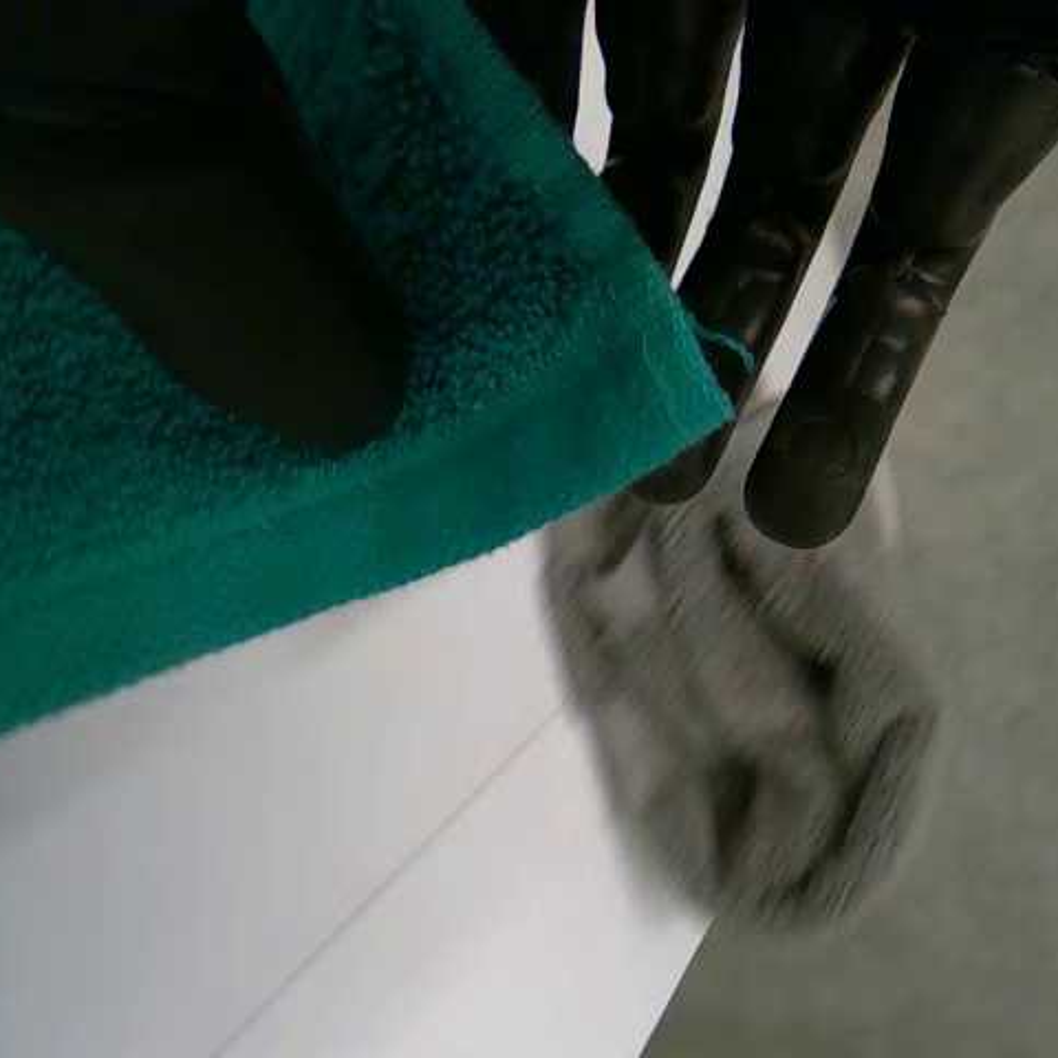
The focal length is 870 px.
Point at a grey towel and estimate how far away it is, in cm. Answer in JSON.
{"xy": [752, 693], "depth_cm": 26.7}
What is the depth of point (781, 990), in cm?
90.9
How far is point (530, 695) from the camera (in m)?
0.27
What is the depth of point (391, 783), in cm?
22.3
